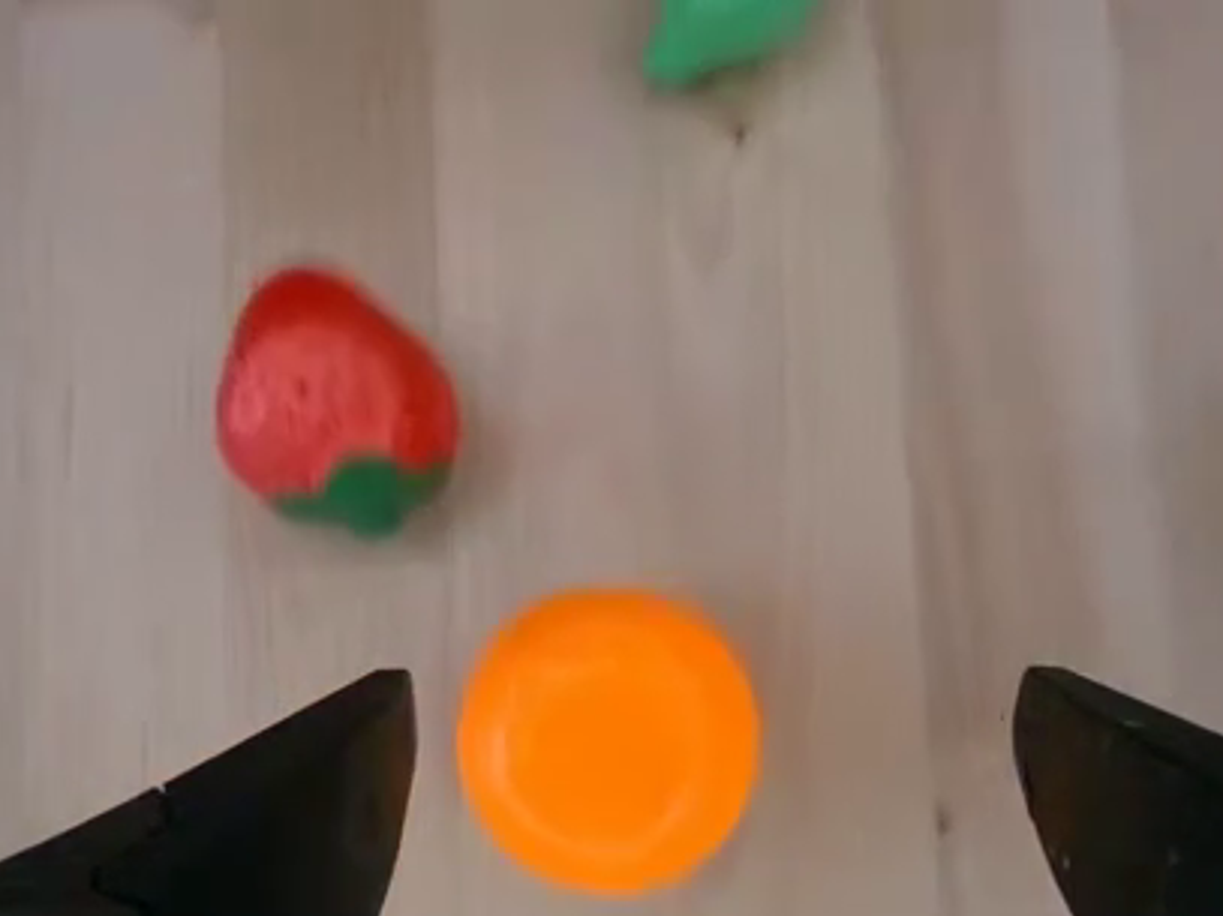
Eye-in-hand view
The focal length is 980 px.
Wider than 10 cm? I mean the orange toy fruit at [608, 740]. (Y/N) N.
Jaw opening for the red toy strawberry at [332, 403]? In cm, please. Around 4.3 cm.
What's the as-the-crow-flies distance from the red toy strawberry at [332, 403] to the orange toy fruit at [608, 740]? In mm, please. Around 72 mm.
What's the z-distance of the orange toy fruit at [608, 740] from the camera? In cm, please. Around 15.3 cm.
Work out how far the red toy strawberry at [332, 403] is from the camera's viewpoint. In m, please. Around 0.162 m.
